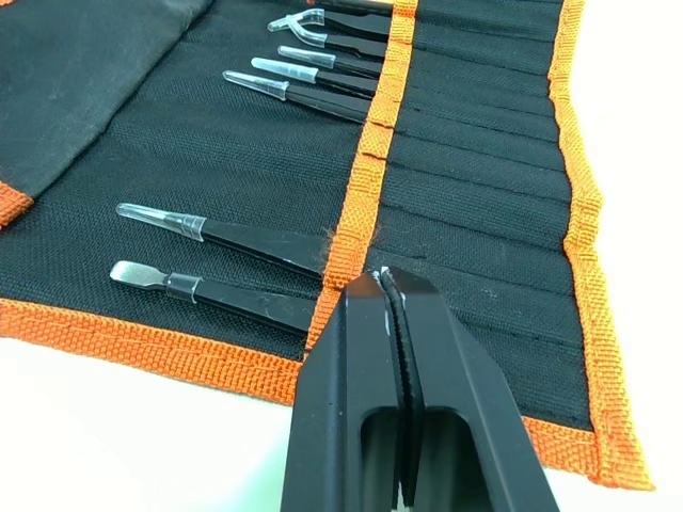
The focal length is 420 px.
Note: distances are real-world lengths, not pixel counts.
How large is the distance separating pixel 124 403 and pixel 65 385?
0.048 feet

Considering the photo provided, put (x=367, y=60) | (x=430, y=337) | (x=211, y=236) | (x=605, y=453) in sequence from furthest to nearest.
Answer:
(x=367, y=60), (x=211, y=236), (x=605, y=453), (x=430, y=337)

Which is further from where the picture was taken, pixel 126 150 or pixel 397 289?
pixel 126 150

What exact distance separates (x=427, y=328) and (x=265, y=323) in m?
0.05

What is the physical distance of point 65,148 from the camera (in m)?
0.13

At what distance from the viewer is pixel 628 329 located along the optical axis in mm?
105

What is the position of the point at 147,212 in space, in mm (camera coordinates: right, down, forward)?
(-53, -11, 117)

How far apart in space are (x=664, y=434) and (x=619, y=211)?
6.3 centimetres

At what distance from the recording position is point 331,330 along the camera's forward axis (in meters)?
0.07

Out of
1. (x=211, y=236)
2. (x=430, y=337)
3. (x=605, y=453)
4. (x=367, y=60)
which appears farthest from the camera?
(x=367, y=60)

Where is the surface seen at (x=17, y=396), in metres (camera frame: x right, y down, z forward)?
(-0.072, 0.032, 0.094)

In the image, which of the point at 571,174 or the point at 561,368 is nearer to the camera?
the point at 561,368

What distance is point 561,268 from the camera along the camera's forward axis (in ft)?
0.38

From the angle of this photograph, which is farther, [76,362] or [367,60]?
[367,60]

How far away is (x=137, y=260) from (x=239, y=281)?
1.11 inches

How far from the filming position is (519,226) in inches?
4.79

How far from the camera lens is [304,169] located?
0.429ft

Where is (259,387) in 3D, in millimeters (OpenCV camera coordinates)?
(-18, 31, 96)

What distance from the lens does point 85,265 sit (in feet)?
0.36

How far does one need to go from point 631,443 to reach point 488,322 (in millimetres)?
38

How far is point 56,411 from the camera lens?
0.305 ft

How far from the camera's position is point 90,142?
132mm

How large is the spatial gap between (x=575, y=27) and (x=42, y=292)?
8.45 inches
